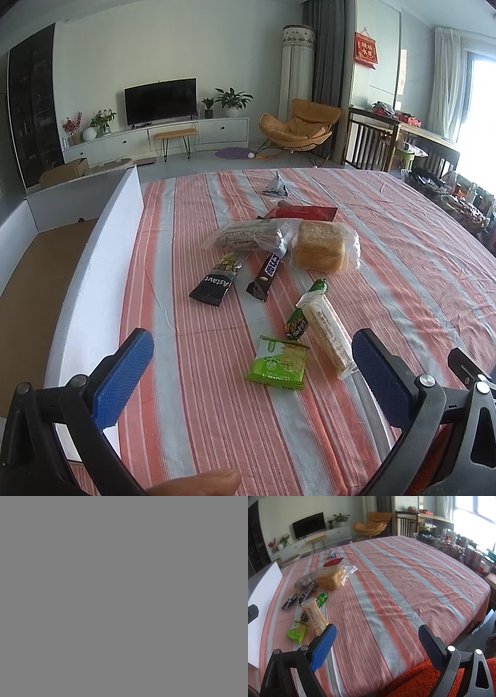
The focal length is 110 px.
farther object (the green packet near (297, 631) | point (422, 652)):
green packet near (297, 631)
point (394, 590) camera depth (centimetres):
29.4
farther target (point (446, 528), point (322, 646)):
point (446, 528)
viewer distance to point (350, 641) (centimetres):
19.8
estimated depth of point (438, 510) (centimetres):
197.6
